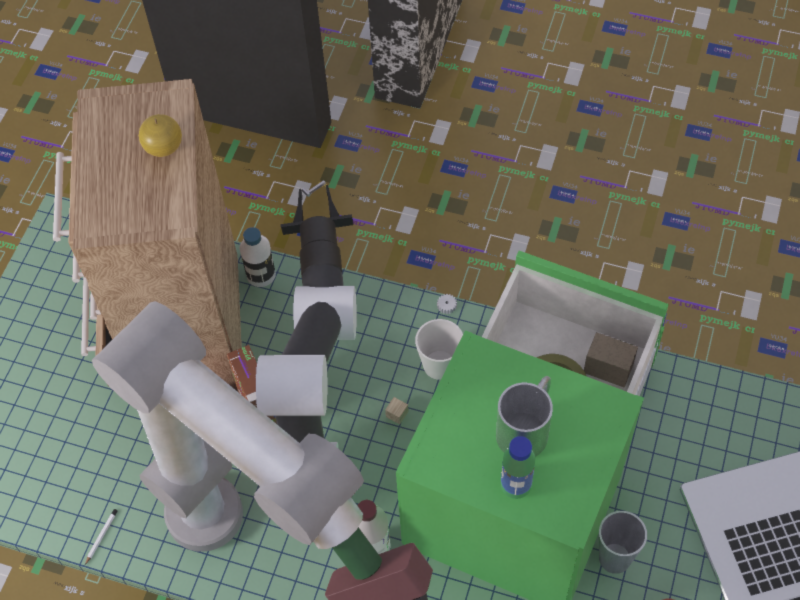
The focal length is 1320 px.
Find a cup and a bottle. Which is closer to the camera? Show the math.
Cup: at (437, 345), depth: about 229.1 cm
Bottle: at (518, 468), depth: about 177.1 cm
Compare the depths: 177.1 < 229.1
Closer: bottle
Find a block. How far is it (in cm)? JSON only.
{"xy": [396, 410], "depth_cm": 222.2}
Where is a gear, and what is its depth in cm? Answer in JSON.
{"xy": [446, 304], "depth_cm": 234.2}
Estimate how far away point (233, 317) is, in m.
2.24
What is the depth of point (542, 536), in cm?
183.2
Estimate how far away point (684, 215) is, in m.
3.22
